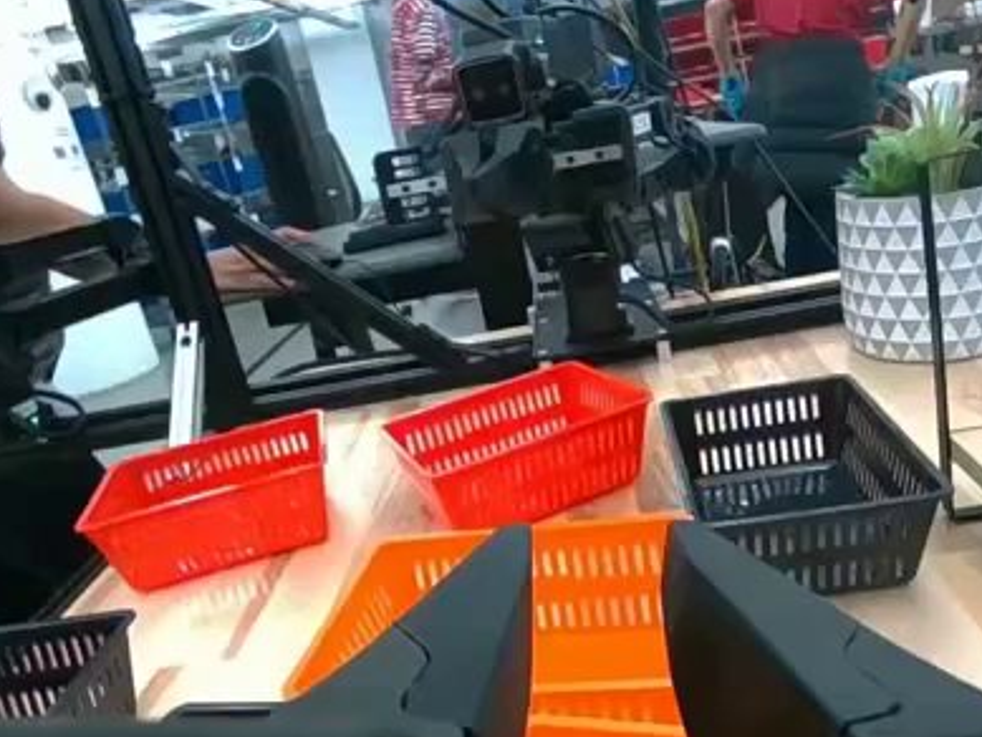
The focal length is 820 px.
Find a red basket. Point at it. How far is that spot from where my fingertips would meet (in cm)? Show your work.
Where the fingertips would meet: at (590, 557), depth ≈ 10.9 cm
Red basket: at (205, 506), depth ≈ 51.0 cm
Forward = object depth − fingertip depth = 51.0 − 10.9 = 40.1 cm
Right of the fingertips ≈ -20.2 cm
Down from the fingertips ≈ 3.7 cm
Total distance = √(forward² + right² + down²) = √(40.1² + (-20.2)² + 3.7²) = 45.1 cm
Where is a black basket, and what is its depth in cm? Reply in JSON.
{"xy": [806, 478], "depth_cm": 46.2}
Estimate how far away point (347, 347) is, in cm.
83.8
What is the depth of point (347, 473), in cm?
62.8
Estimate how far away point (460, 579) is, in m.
0.085
